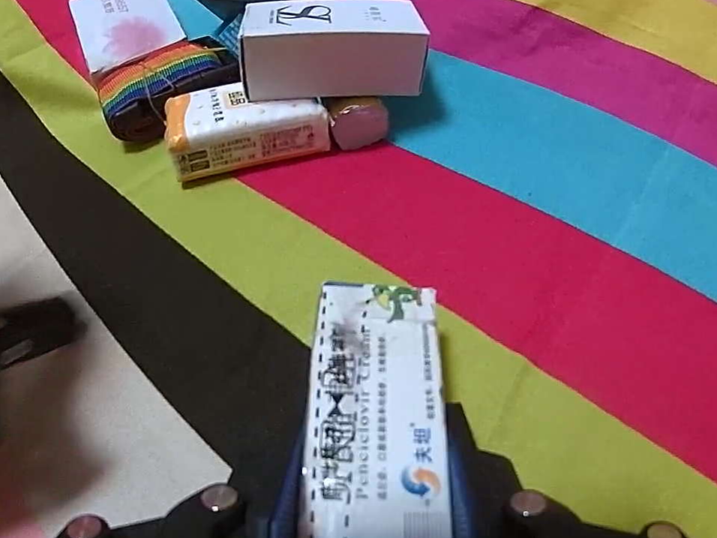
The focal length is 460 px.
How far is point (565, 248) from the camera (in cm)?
16.6
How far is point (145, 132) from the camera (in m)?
0.209
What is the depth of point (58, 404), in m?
0.119
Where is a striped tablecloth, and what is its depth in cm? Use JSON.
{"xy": [634, 247], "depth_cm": 16.3}
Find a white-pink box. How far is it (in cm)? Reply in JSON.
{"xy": [127, 15], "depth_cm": 22.5}
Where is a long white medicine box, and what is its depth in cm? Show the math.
Pixel: (375, 419)
Edges: (306, 420), (446, 425)
Size in the image = √((446 - 306)² + (425 - 420)²) = 140 px
Real size ≈ 3.1 cm
Depth = focal length × real size / size in the image = 460 × 3.1 / 140 = 10.2 cm
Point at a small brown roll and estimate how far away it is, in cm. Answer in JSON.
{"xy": [358, 120], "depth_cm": 19.2}
